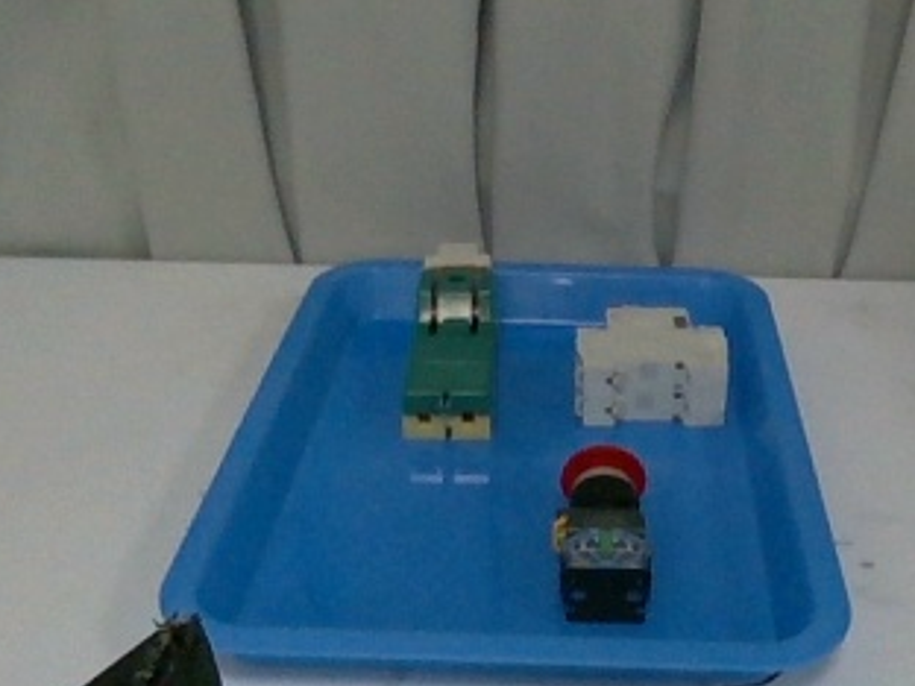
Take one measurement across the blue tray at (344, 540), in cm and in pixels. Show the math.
Real size ≈ 26.1 cm
Edges: (227, 456), (813, 482)
Apparent size = √((813 - 227)² + (482 - 456)²) = 587 px
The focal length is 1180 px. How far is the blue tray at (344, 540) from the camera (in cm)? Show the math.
Depth = focal length · real size / apparent size = 1180 · 26.1 / 587 = 52.5 cm
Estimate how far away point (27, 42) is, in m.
0.690
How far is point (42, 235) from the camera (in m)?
0.764
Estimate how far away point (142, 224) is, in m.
0.758
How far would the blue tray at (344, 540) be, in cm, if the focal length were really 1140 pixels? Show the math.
Depth = focal length · real size / apparent size = 1140 · 26.1 / 587 = 50.7 cm
